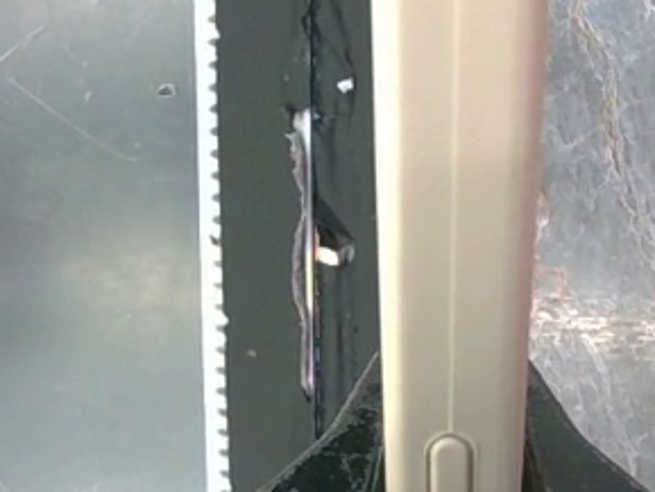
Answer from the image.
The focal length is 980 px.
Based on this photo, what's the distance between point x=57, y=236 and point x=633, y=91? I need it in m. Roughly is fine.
0.32 metres
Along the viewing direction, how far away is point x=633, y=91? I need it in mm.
387 millimetres
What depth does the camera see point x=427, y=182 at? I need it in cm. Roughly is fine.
7 centimetres
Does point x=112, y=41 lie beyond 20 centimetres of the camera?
yes
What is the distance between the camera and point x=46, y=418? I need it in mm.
579 millimetres
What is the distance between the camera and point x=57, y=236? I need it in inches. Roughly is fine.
22 inches
